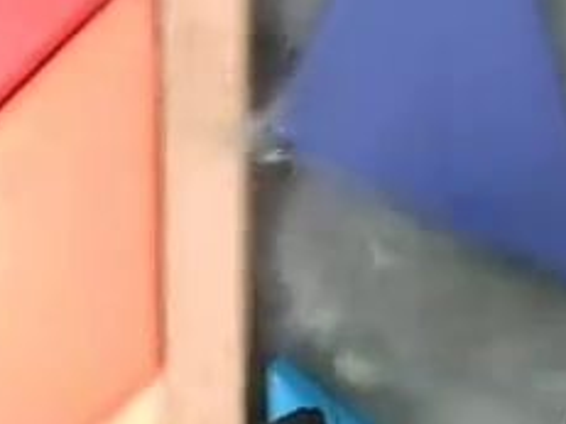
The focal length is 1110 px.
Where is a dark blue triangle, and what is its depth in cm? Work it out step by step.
Pixel: (427, 96)
Endpoints: (287, 91), (544, 20)
Apparent size = sqrt((544 - 287)^2 + (91 - 20)^2) = 267 px
Physical size ≈ 3.2 cm
Depth = focal length * physical size / apparent size = 1110 * 3.2 / 267 = 13.3 cm
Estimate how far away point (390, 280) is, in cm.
14.7
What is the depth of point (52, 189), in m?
0.134
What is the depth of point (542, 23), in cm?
13.5
